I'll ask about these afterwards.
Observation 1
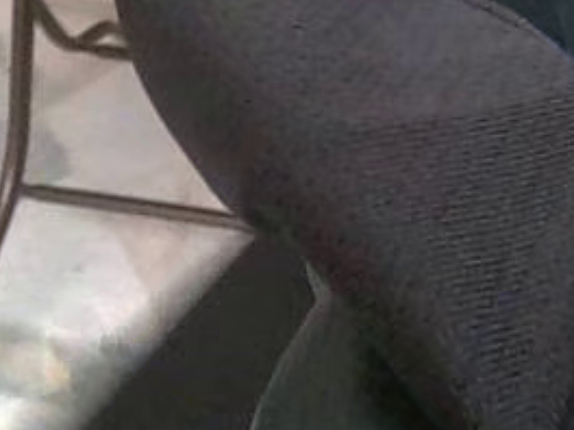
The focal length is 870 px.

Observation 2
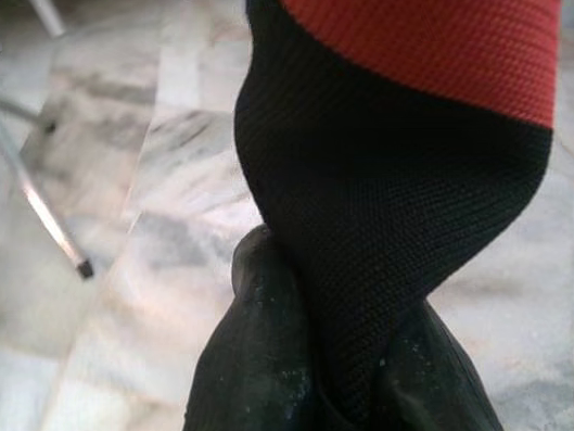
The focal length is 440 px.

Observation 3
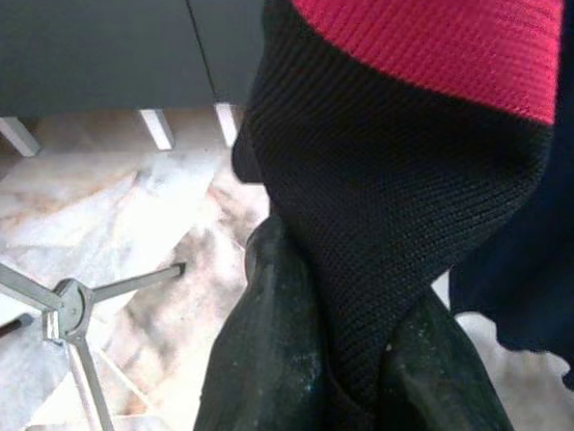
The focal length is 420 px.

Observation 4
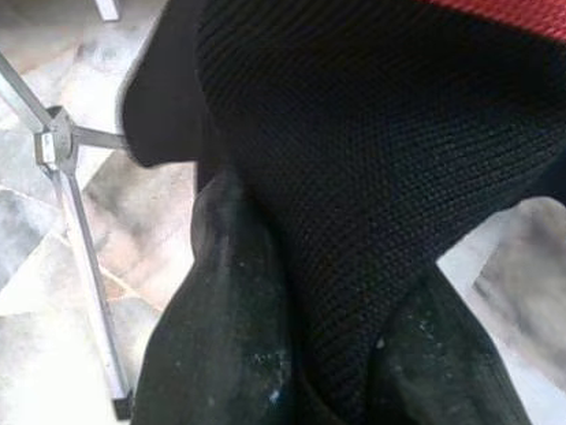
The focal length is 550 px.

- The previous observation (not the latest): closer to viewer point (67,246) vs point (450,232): point (450,232)
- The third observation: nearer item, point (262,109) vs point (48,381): point (262,109)
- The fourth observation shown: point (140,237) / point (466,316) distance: 839 mm
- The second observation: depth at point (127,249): 873 mm
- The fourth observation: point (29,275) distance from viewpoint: 832 mm
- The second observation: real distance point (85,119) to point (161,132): 210 mm
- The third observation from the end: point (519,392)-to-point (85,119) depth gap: 377 mm
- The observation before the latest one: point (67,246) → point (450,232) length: 1037 mm
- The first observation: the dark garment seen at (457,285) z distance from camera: 58 mm
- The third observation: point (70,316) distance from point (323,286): 548 mm
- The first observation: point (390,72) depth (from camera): 69 mm
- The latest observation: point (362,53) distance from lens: 61 mm
